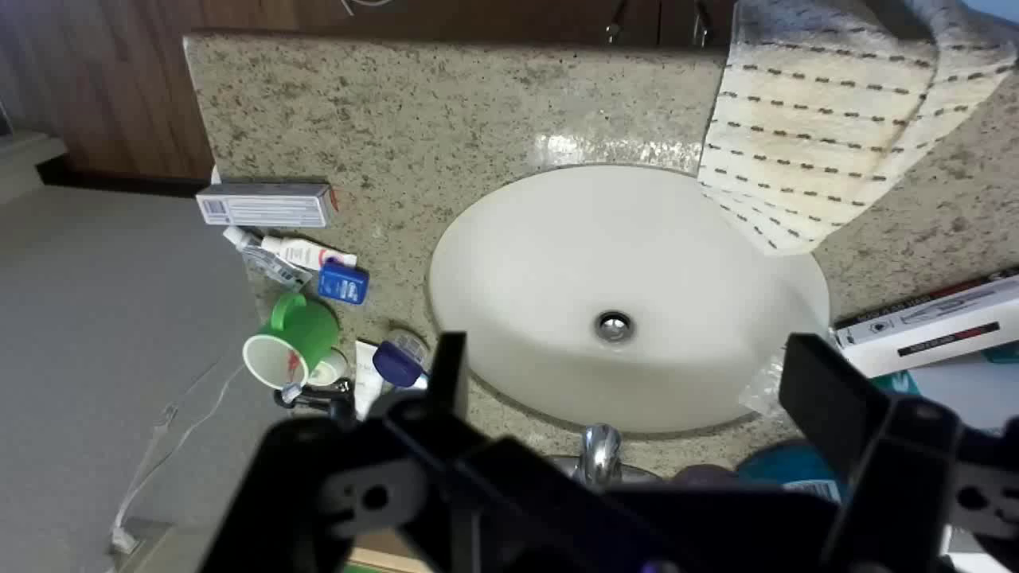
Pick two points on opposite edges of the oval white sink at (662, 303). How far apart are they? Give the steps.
Real size: about 41.4 cm
Opposite edges: (428, 270), (828, 327)
Apparent size = sqrt((828 - 428)^2 + (327 - 270)^2) = 404 px
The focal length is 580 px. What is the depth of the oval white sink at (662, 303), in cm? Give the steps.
Distance from the camera = focal length * real size / apparent size = 580 * 41.4 / 404 = 59.4 cm
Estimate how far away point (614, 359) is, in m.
0.683
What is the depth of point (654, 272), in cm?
59.7
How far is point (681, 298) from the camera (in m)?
0.604
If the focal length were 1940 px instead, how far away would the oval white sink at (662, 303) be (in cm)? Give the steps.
Distance from the camera = focal length * real size / apparent size = 1940 * 41.4 / 404 = 198.8 cm
